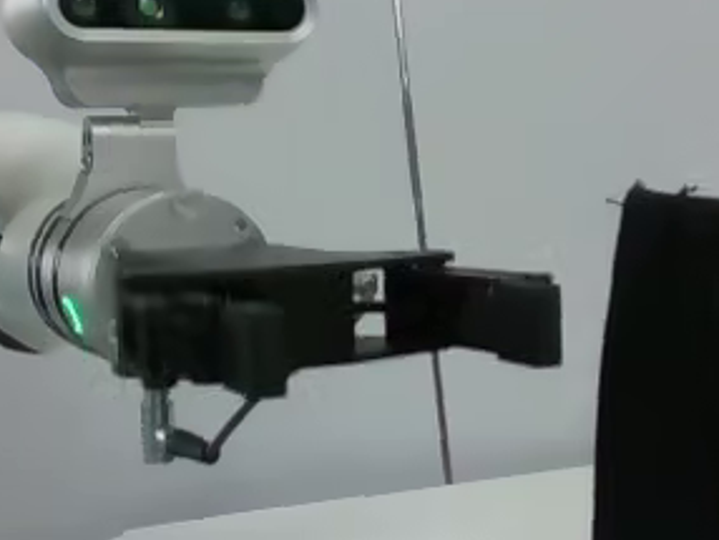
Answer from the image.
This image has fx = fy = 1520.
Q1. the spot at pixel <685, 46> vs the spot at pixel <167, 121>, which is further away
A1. the spot at pixel <685, 46>

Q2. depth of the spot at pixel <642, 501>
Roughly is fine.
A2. about 420 millimetres

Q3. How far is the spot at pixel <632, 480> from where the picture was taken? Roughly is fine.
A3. about 422 millimetres

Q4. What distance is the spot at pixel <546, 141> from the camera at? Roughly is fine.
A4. about 837 millimetres

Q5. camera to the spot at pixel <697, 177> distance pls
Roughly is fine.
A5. about 845 millimetres

